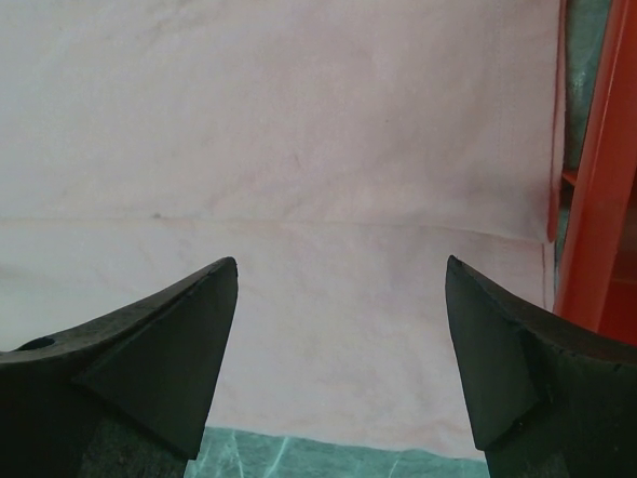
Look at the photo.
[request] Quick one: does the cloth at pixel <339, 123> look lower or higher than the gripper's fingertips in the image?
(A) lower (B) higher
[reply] (B)
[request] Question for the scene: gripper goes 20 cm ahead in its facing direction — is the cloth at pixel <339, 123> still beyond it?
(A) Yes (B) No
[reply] (B)
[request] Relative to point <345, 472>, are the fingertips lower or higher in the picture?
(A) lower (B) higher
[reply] (B)
